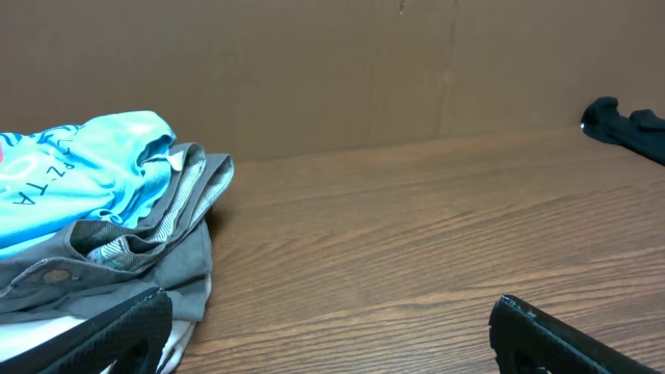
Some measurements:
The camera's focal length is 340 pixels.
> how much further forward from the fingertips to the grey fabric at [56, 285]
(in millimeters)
114 mm
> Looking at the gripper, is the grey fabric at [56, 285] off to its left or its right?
left
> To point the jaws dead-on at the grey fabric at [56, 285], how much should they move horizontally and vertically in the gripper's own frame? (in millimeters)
199 mm to the left and 97 mm down
